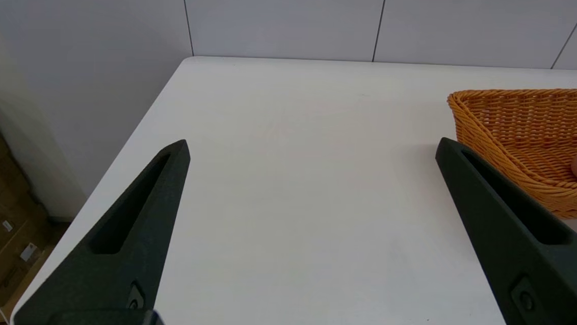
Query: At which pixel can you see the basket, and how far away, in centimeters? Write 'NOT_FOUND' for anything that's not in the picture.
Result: (x=518, y=127), 46.0 cm
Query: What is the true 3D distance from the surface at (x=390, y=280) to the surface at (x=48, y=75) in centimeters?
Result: 91.7 cm
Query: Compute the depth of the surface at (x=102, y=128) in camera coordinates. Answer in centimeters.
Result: 91.7 cm
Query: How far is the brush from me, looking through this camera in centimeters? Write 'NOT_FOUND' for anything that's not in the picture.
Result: NOT_FOUND
